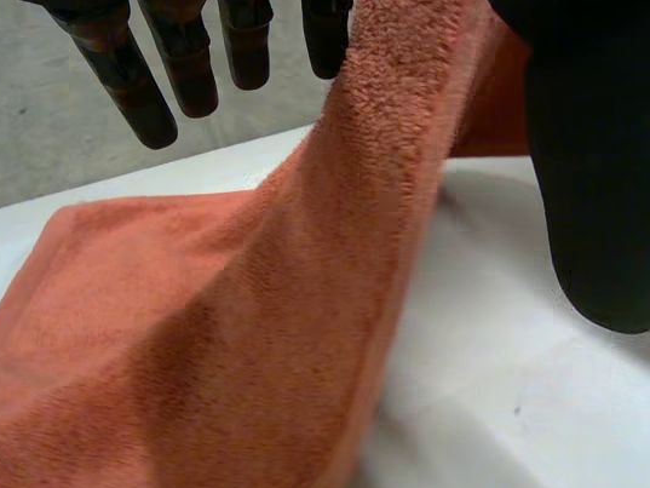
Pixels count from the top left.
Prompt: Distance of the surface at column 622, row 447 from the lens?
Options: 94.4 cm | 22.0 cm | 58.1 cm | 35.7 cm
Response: 22.0 cm

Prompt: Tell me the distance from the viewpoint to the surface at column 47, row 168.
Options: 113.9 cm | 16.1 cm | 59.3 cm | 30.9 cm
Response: 59.3 cm

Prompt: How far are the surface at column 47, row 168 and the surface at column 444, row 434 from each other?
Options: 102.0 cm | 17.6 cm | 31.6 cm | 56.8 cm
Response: 56.8 cm

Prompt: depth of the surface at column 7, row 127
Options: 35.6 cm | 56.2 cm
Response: 56.2 cm

